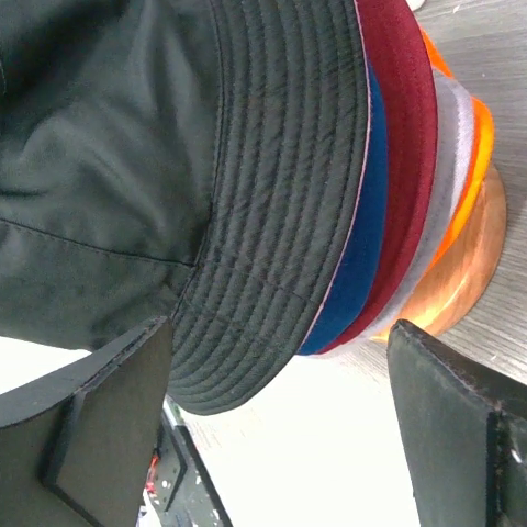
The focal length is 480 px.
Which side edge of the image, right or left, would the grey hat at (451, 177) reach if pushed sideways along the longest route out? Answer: Left
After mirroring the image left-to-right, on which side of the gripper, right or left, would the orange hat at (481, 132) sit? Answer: Left
